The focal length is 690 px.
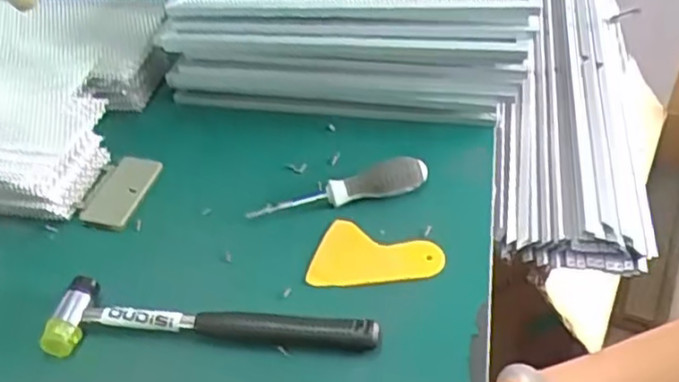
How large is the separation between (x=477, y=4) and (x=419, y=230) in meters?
0.200

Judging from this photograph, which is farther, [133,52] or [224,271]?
[133,52]

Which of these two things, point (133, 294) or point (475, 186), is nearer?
point (133, 294)

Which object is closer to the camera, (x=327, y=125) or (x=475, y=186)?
(x=475, y=186)

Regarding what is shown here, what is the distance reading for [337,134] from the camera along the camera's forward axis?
0.673 metres

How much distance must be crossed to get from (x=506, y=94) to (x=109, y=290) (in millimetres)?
388

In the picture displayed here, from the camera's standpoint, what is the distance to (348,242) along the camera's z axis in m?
0.564

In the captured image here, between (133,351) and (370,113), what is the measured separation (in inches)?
12.75

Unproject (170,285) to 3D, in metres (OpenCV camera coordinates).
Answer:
(-0.137, 0.077, 0.555)

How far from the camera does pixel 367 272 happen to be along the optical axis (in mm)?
536

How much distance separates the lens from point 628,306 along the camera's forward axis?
1082mm

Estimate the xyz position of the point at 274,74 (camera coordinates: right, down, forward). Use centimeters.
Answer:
(-6.3, -11.2, 66.0)

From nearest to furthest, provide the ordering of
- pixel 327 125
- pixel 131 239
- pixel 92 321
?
pixel 92 321 < pixel 131 239 < pixel 327 125

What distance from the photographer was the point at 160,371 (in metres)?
0.496

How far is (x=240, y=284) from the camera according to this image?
0.541 m

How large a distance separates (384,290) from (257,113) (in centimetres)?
26.4

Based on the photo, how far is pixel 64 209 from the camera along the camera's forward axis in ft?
1.992

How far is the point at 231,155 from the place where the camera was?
25.47 inches

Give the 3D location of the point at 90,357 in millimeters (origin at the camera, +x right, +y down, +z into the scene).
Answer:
(-183, 122, 504)

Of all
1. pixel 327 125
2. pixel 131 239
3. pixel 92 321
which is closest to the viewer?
pixel 92 321

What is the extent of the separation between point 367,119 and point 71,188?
287 mm

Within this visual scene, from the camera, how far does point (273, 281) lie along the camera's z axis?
538mm

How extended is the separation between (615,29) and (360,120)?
24.12 inches
